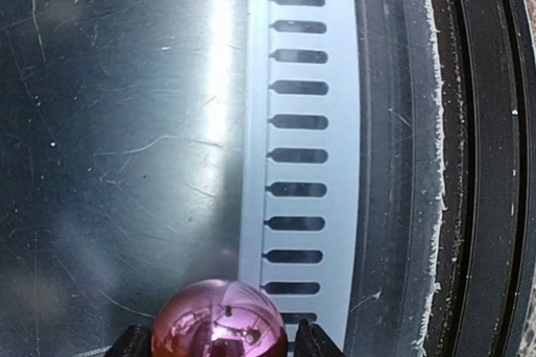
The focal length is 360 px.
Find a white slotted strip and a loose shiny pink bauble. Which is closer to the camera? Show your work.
White slotted strip: at (299, 119), depth ≈ 11.2 cm
Loose shiny pink bauble: at (220, 338), depth ≈ 7.6 cm
Compare the depths: 7.6 < 11.2
Closer: loose shiny pink bauble
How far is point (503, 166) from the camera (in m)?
0.108
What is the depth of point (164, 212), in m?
0.113
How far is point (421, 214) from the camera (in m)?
0.108
